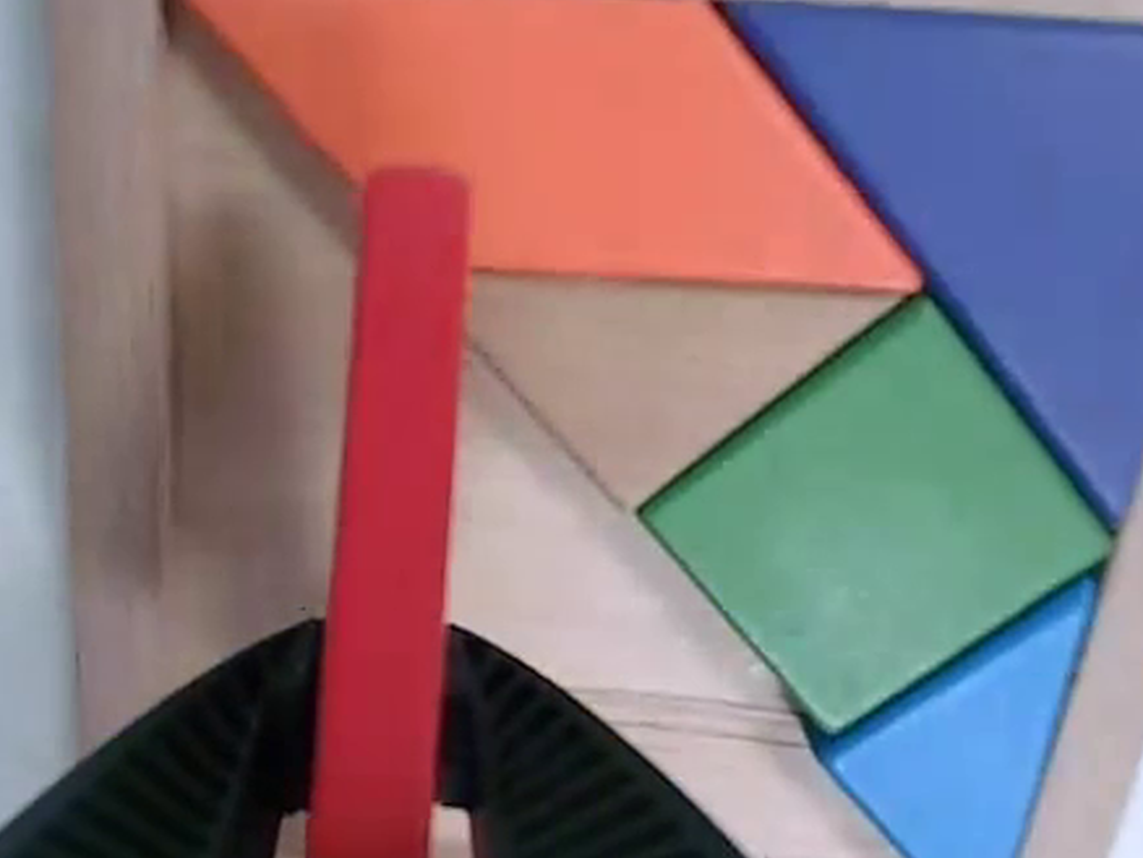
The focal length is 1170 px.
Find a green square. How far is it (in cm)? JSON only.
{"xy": [880, 512], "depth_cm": 12.1}
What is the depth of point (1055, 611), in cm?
12.4
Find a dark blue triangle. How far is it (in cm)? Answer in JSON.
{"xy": [1032, 173], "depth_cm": 10.9}
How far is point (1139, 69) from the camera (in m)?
0.11
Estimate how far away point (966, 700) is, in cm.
12.7
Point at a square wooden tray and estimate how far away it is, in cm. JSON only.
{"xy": [108, 329], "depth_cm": 12.5}
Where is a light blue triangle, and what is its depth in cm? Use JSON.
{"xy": [964, 749], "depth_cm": 13.0}
